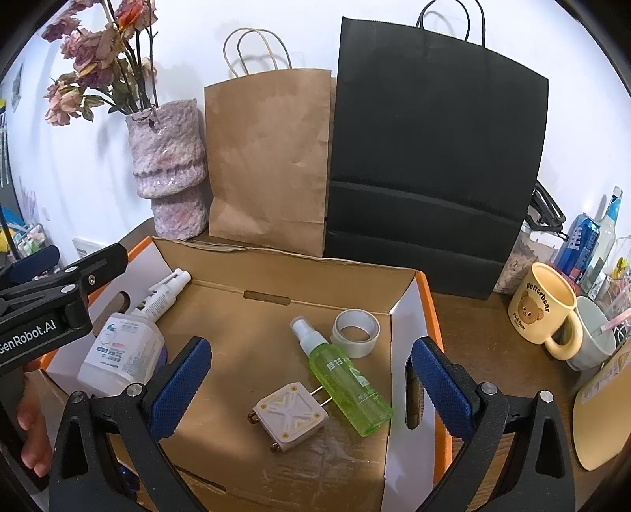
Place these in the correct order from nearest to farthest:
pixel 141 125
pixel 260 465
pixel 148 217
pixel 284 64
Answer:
1. pixel 260 465
2. pixel 141 125
3. pixel 284 64
4. pixel 148 217

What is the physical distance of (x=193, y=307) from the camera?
0.262 metres

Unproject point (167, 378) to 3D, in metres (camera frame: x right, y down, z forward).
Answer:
(-0.051, 0.039, 0.068)

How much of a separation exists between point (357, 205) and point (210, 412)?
25.8 centimetres

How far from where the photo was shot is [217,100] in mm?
278

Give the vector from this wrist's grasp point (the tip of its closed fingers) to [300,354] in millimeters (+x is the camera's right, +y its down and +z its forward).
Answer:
(-12, 48, 94)

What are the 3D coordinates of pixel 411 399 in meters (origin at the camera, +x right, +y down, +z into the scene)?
(0.075, 0.101, 0.153)

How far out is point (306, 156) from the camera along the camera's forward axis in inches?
11.26

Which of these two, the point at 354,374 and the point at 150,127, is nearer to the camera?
the point at 354,374

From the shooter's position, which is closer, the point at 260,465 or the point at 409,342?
the point at 260,465

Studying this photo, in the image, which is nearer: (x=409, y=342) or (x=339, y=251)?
(x=409, y=342)

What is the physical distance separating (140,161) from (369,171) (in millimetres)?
324

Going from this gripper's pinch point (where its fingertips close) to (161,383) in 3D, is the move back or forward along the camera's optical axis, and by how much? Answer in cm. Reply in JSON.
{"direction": "back", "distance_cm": 6.4}

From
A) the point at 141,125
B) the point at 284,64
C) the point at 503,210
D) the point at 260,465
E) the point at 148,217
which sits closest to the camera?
the point at 260,465

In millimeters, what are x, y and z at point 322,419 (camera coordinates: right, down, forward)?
(7, 106, 144)

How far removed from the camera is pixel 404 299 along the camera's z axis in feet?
0.765

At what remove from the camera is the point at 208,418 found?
0.534ft

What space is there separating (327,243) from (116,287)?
26.2 cm

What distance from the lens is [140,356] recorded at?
15.1 centimetres

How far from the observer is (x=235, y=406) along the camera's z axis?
176 millimetres

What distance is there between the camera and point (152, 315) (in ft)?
0.738

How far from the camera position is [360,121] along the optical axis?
0.212 metres

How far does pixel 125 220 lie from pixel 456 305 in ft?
2.591

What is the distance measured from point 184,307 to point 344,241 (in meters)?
0.212

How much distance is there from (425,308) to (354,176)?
6.08 inches

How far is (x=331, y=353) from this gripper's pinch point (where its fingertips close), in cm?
7.3

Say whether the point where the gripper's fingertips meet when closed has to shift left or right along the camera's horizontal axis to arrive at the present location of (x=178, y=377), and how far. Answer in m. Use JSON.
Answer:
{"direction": "left", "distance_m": 0.050}
